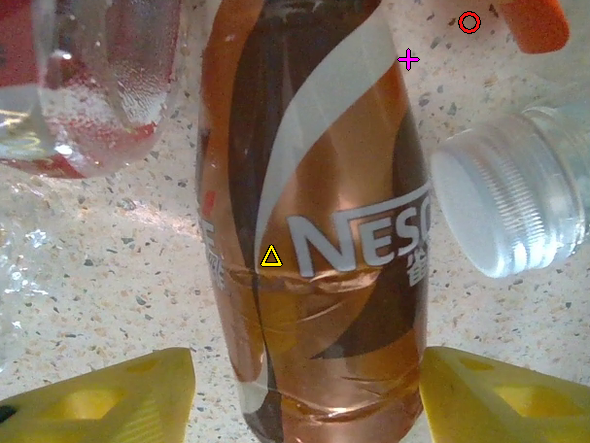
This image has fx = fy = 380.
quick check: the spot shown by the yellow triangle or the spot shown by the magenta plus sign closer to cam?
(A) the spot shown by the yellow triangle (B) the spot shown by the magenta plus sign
A
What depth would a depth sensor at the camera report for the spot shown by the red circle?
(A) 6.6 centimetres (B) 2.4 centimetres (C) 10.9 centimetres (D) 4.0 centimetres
C
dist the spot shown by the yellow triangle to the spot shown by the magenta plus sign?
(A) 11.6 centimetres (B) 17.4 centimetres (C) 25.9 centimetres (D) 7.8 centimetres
D
